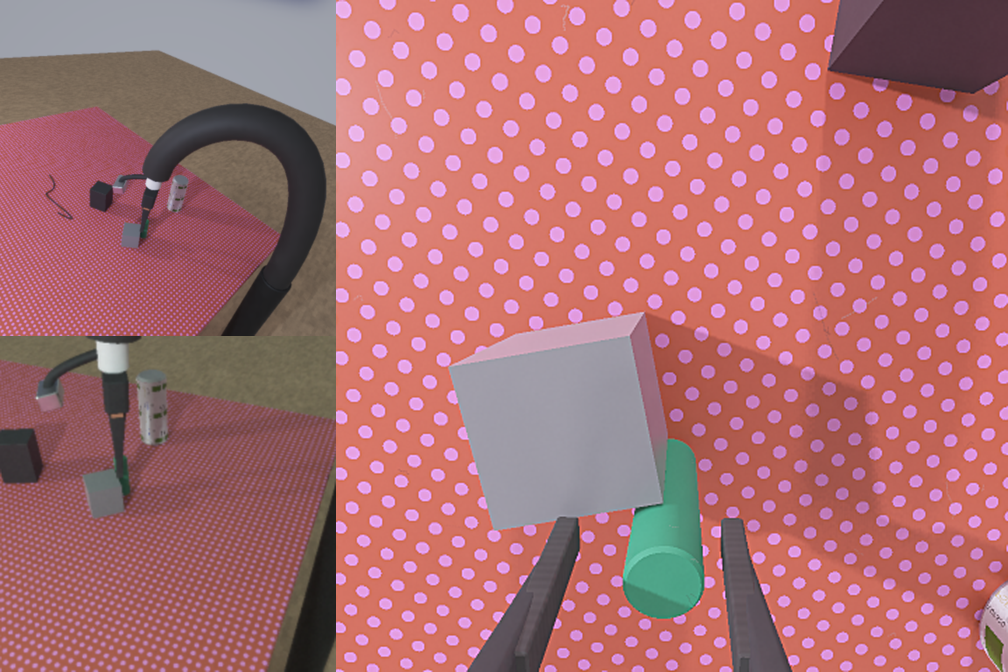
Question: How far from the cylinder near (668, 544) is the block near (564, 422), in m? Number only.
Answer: 0.043

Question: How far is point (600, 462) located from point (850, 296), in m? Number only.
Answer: 0.110

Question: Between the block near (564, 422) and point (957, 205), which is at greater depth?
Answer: point (957, 205)

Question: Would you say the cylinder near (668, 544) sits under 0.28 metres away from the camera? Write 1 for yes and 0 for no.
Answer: 1

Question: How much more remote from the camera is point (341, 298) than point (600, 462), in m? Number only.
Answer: 0.044

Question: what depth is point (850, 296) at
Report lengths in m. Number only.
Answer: 0.167

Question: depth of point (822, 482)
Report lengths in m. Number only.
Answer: 0.181

